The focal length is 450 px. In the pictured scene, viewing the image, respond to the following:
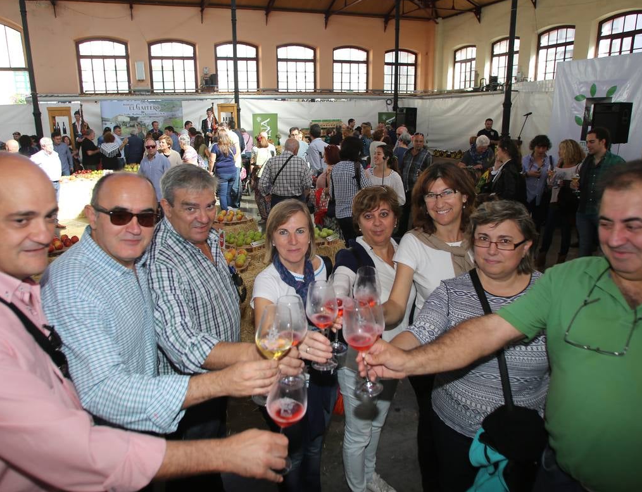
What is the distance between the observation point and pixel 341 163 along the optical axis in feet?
20.1

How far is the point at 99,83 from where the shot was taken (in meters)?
19.0

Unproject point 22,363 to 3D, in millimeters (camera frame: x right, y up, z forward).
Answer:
(-805, -317, 1239)

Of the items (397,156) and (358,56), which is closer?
(397,156)

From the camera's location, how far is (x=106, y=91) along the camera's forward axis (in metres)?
19.2

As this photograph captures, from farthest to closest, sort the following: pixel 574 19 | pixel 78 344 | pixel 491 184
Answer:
1. pixel 574 19
2. pixel 491 184
3. pixel 78 344

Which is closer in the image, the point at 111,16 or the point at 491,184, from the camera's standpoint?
the point at 491,184

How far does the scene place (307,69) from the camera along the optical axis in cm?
2140

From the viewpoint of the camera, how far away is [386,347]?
1819 millimetres

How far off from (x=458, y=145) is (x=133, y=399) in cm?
1614

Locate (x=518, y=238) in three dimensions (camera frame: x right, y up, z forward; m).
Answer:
(0.89, 0.03, 2.02)

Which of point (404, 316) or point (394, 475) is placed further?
point (394, 475)

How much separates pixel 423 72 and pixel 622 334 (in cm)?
2395

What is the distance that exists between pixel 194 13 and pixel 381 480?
20.5m

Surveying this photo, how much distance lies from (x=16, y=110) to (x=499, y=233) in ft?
53.1

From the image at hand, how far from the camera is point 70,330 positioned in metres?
1.61

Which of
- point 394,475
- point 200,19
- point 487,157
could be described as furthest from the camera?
point 200,19

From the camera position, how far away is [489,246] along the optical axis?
79.7 inches

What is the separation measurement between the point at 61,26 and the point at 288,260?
792 inches

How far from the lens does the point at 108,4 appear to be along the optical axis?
712 inches

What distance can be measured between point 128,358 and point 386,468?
7.15 ft

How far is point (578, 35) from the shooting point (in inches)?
625

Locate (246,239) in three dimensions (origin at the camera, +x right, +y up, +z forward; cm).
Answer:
(-92, 8, 568)
